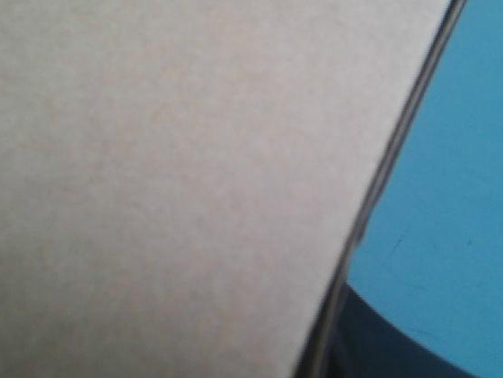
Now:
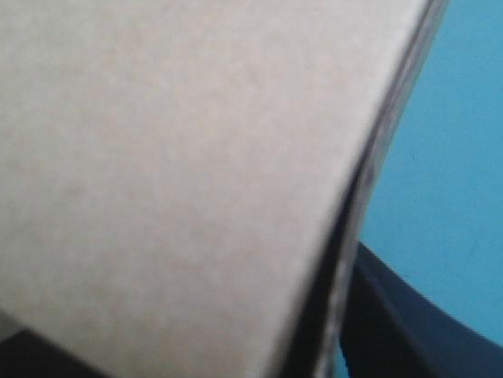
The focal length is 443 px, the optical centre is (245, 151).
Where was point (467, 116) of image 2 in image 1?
[410, 139]
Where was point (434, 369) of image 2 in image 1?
on the gripper
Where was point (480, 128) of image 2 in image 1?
[420, 151]
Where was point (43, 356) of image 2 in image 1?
on the gripper
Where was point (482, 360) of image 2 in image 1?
on the gripper
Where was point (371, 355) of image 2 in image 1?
on the gripper
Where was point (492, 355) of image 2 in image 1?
on the gripper
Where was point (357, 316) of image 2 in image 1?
on the gripper
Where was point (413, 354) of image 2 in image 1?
on the gripper
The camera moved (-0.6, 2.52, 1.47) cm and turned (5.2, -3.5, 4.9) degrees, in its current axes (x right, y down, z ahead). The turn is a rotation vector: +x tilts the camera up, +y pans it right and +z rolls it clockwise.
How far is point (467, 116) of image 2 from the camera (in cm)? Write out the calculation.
Match in image 1: (410, 139)
Lens distortion: small
With the camera's turn undone = (410, 139) rotated by (-5.2, 3.5, -4.9) degrees = (442, 164)
Parallax in y = 164 − 116 = 48 px
Pixels from centre = 164 − 151 = 13 px
Depth = (focal length × move down − pixels from centre × move ahead) ÷ parallax = (443 × 2.52 − 13 × 1.47) ÷ 48 = (1116.36 − 19.11) ÷ 48 = 1097.25 ÷ 48 = 22.9 cm
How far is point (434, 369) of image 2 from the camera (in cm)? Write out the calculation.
Match in image 1: it moves with the camera, so can't triangulate
Estimated depth ≈ 6.5 cm
